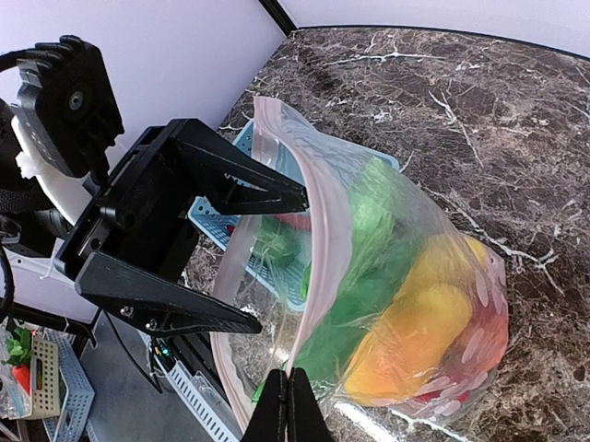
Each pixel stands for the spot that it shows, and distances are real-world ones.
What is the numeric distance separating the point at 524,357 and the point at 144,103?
0.803 metres

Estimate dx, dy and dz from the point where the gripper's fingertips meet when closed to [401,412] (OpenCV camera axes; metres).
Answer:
(0.131, 0.167, 0.205)

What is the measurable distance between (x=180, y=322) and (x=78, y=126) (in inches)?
3.97

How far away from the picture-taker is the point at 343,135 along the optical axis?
1.684 feet

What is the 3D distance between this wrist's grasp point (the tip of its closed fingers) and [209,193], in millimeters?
122

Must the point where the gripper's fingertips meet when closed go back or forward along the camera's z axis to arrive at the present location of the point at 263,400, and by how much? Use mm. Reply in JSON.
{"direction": "back", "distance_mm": 20}

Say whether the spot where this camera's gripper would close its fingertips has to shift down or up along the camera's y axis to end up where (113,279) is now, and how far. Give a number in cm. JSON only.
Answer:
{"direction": "up", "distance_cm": 2.8}

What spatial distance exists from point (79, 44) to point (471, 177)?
1.405ft

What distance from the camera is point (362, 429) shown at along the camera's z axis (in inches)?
12.46

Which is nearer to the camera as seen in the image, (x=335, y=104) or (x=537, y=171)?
(x=537, y=171)

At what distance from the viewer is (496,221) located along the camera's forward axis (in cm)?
33.1

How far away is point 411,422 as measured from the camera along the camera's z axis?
0.957ft

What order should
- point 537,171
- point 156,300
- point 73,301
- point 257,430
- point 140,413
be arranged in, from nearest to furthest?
point 257,430
point 156,300
point 537,171
point 140,413
point 73,301

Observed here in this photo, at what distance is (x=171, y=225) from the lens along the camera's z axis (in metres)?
0.179

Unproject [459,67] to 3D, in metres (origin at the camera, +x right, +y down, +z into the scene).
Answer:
(0.294, -0.261, 0.438)

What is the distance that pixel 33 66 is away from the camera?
76 mm

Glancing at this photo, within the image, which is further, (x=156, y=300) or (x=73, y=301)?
(x=73, y=301)

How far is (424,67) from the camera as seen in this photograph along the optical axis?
476mm

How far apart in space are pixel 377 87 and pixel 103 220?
0.511m

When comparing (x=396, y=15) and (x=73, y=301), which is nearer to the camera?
(x=396, y=15)

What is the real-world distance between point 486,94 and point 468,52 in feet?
0.357

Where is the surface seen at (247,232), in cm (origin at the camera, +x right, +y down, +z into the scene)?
(-2.5, 0.7, 19.9)

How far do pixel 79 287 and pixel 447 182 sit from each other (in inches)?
16.39

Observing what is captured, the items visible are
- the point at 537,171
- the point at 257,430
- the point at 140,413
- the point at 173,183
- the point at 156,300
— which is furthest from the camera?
the point at 140,413

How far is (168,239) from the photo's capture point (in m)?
0.177

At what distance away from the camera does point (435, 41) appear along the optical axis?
0.485 metres

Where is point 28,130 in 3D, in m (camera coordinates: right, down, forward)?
(-0.100, -0.035, 0.091)
